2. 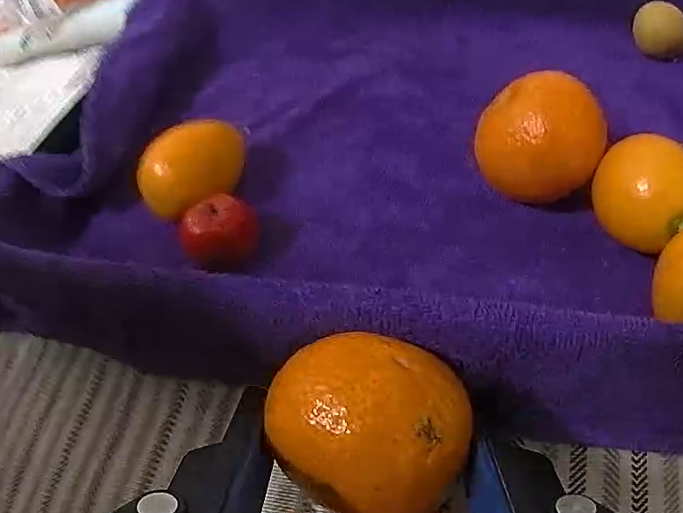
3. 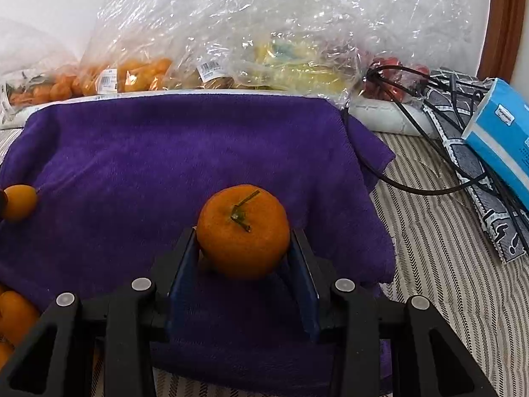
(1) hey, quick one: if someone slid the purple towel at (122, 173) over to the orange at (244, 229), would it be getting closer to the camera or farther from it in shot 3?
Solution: closer
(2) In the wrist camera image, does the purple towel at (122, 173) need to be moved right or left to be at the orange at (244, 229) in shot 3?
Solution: right
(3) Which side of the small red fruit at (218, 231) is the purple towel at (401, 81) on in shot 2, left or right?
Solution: right
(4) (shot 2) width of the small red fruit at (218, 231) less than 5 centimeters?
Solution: yes
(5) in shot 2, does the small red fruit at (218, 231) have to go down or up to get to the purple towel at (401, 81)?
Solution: up
